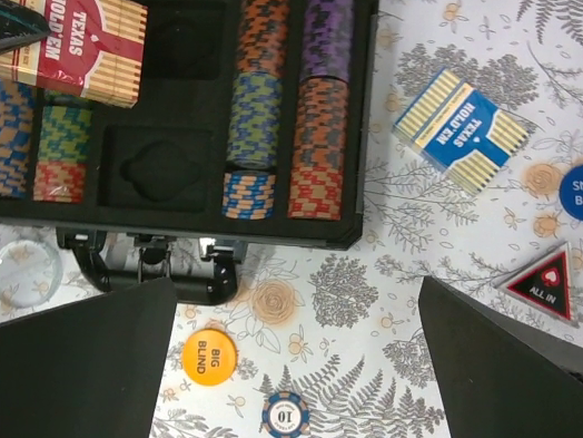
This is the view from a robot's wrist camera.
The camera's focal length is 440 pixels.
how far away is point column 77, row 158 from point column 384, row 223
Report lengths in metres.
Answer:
0.255 m
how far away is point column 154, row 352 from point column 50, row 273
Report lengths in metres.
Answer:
0.331 m
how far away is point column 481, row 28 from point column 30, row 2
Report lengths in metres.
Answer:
0.344 m
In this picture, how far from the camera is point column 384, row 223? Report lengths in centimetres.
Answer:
37.4 cm
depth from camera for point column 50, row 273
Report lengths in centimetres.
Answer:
40.2 cm
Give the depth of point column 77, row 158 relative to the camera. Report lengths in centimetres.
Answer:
34.9 cm
